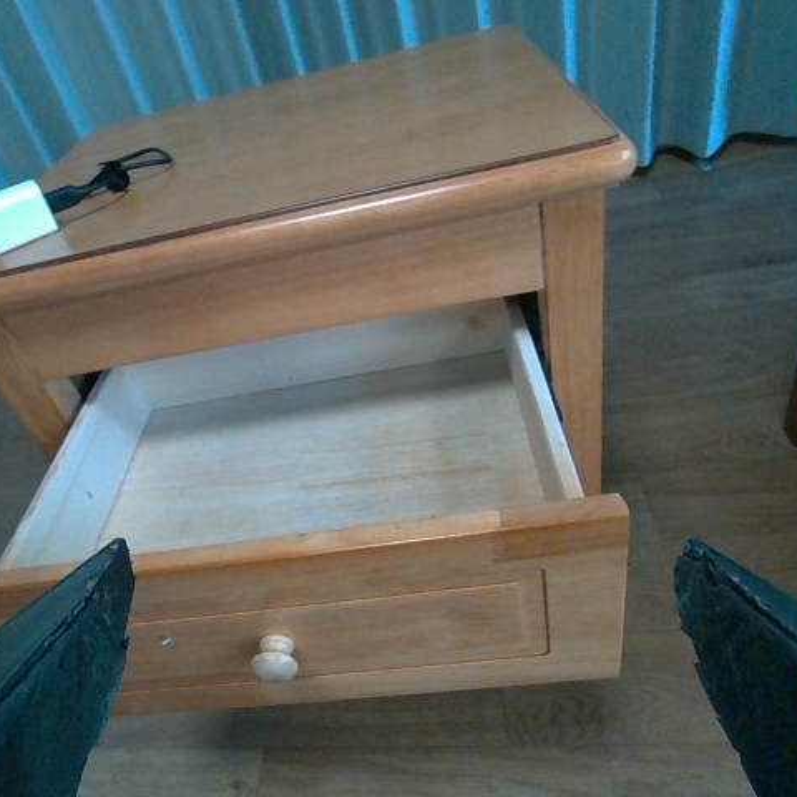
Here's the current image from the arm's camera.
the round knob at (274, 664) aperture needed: 1 inch
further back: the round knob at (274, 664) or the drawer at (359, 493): the drawer
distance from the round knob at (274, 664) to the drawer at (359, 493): 6 inches
